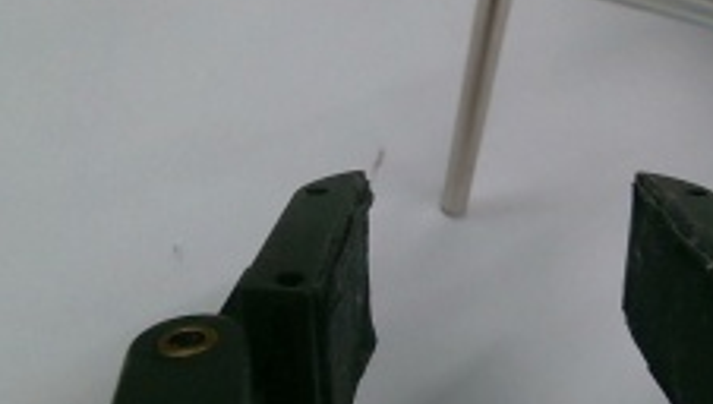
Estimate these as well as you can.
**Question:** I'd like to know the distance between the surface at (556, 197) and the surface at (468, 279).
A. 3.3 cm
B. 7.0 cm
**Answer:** A

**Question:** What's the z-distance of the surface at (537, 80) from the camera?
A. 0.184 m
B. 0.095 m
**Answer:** A

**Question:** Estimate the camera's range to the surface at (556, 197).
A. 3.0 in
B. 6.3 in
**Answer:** B

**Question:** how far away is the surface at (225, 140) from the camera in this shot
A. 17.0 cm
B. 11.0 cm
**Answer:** A

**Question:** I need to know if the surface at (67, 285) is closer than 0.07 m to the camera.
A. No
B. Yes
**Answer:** A

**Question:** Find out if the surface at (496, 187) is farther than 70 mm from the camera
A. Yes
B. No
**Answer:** A

